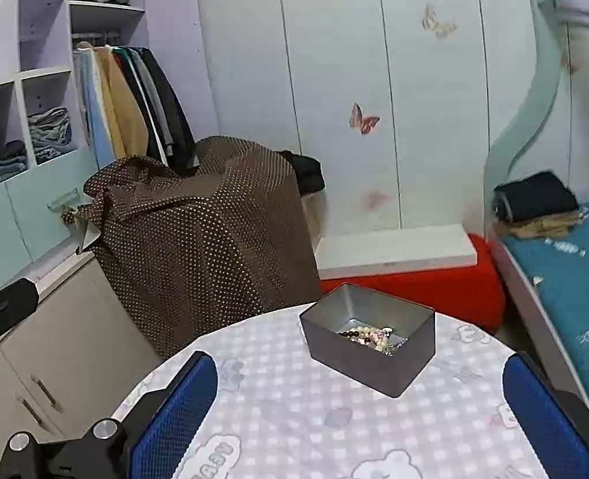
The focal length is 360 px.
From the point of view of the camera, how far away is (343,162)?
1479 millimetres

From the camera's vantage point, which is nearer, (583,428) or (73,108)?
(583,428)

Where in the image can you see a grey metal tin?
[369,342]

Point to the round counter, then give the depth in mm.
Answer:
(302,399), 398 mm

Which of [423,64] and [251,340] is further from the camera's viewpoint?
[423,64]

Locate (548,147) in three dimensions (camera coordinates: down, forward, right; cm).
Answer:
(-41.2, 120.6, 106.2)

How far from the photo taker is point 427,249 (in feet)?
4.28

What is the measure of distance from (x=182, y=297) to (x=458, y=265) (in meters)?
0.95

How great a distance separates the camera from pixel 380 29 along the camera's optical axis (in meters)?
1.21

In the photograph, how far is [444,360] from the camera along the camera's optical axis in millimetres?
392

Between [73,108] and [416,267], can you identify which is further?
[416,267]

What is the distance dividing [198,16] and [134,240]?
101.1cm

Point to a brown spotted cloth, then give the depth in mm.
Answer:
(204,237), 840 mm

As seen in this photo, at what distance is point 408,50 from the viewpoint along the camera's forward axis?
4.015 ft

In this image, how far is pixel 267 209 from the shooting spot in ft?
3.33

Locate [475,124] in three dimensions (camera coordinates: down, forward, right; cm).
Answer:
(-48.2, 127.2, 72.2)

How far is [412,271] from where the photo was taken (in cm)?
126.3

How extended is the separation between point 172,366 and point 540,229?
1.25 metres

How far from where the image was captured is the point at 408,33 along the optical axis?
46.98 inches

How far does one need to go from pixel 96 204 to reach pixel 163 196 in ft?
0.78
